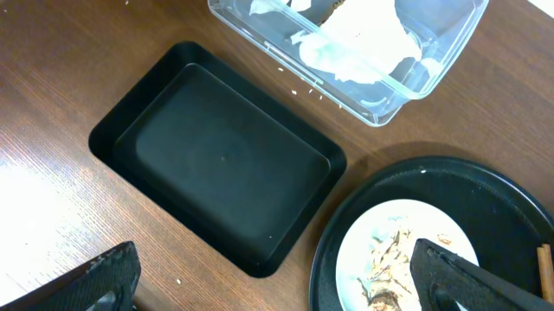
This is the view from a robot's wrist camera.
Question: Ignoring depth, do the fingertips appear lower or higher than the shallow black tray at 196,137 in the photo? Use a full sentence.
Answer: The fingertips are lower in the photo.

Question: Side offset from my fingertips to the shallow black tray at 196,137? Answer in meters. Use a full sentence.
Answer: Lining my fingers up with the shallow black tray at 196,137 takes a sideways move of 0.109 meters to the left.

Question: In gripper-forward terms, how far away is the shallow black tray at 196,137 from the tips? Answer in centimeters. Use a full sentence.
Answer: The forward offset of the shallow black tray at 196,137 from the gripper's fingertips along the approach axis is 27.9 centimeters.

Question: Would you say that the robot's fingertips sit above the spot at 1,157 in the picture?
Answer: No.

